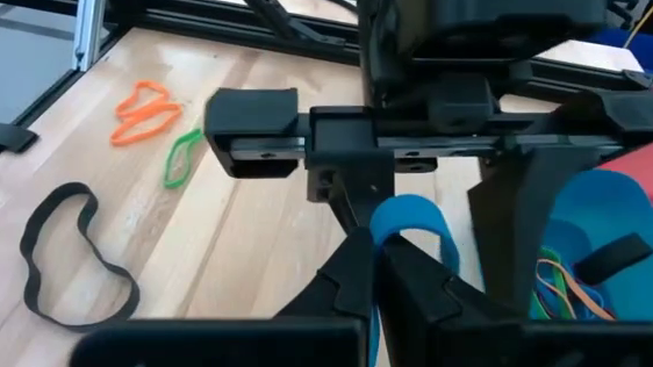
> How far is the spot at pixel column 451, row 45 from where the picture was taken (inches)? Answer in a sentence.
In camera coordinates, the spot at pixel column 451, row 45 has a depth of 4.5 inches.
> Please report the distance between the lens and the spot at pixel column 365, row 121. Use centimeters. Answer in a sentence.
In camera coordinates, the spot at pixel column 365, row 121 has a depth of 14.7 centimeters.
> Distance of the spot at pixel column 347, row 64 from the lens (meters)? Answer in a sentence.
The spot at pixel column 347, row 64 appears at a camera distance of 0.495 meters.
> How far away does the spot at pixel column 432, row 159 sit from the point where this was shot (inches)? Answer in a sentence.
The estimated depth of the spot at pixel column 432, row 159 from the camera is 6.7 inches.
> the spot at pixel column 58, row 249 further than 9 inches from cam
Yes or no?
yes
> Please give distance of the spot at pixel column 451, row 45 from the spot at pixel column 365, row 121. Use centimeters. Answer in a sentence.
The vector from the spot at pixel column 451, row 45 to the spot at pixel column 365, row 121 has a length of 4.4 centimeters.
